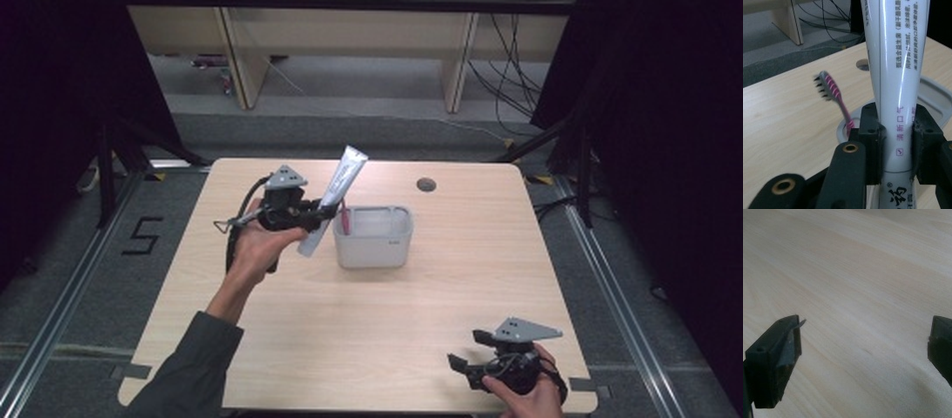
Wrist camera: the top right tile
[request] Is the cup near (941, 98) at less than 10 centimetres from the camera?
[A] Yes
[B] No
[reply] B
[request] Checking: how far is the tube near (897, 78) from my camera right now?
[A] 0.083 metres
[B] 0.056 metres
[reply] A
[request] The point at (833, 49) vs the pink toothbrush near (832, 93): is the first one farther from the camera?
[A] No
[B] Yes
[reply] B
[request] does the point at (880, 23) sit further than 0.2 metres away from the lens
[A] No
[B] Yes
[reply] A
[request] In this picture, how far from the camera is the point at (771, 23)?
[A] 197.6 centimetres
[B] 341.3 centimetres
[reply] A
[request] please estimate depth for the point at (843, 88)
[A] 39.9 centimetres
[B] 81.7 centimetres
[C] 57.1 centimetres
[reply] A
